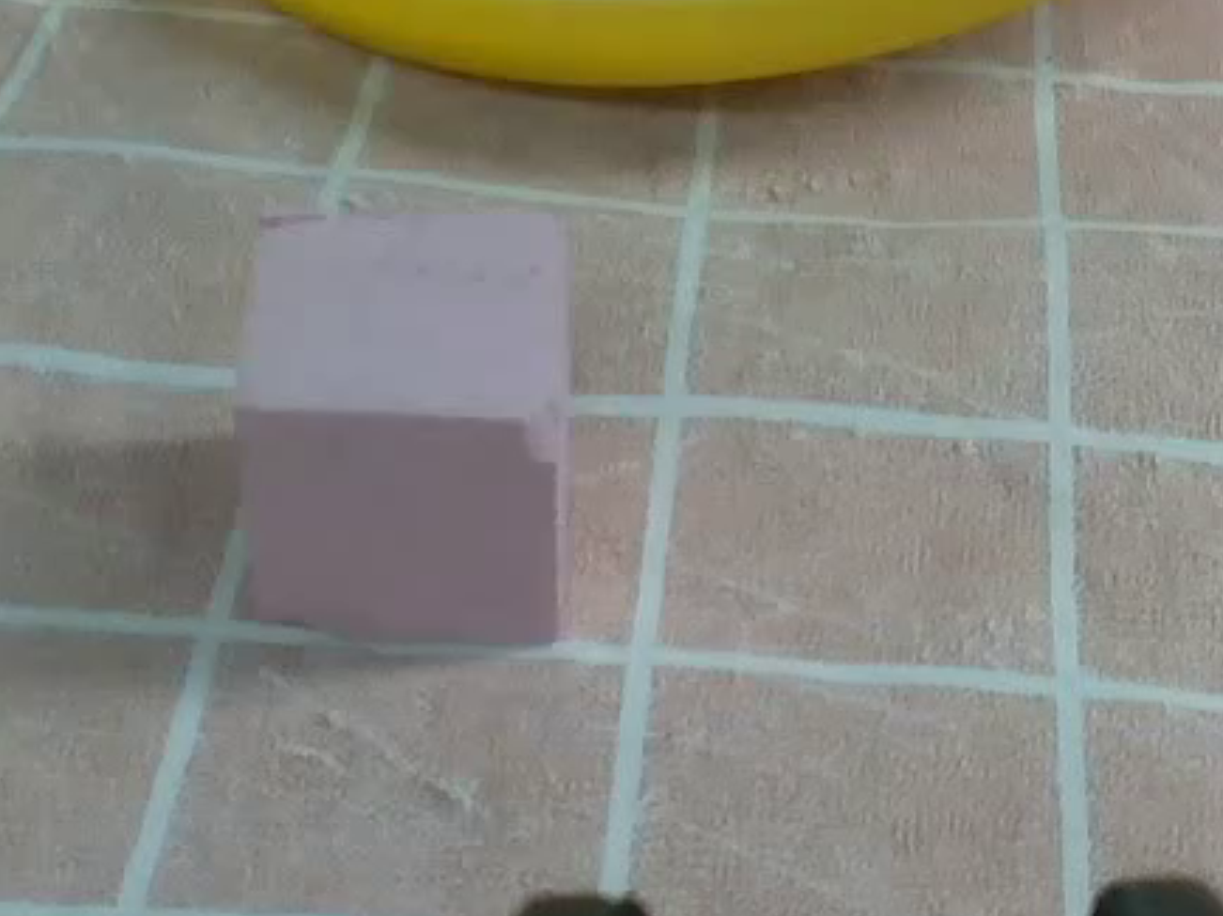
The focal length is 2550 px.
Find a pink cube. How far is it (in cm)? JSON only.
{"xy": [404, 376], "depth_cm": 27.1}
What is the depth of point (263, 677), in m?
0.283
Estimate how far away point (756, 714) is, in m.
0.283
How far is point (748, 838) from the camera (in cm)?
27.1
